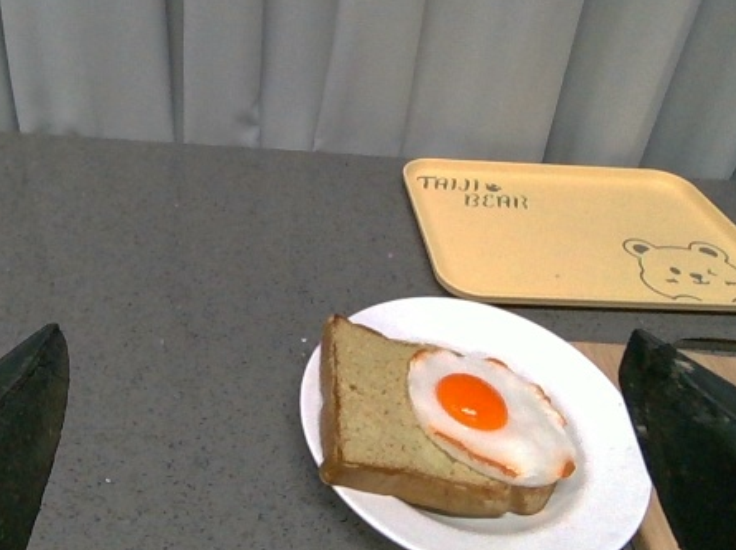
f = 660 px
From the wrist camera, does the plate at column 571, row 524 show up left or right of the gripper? right
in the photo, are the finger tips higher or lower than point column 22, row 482 higher
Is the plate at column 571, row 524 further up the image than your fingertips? no
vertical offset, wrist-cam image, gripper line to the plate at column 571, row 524 0.244m down
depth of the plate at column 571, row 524 ~0.348m
